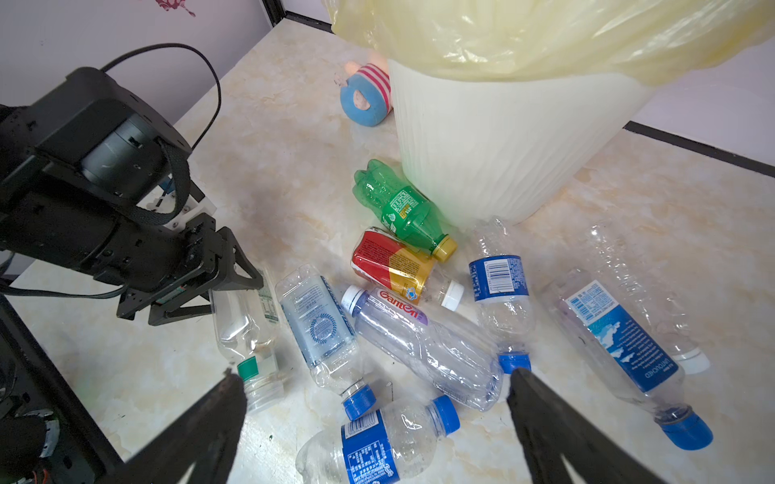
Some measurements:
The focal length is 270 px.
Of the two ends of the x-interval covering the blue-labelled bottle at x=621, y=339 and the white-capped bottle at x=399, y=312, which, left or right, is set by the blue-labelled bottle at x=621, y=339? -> right
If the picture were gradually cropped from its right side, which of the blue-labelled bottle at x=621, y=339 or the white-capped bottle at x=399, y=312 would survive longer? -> the white-capped bottle
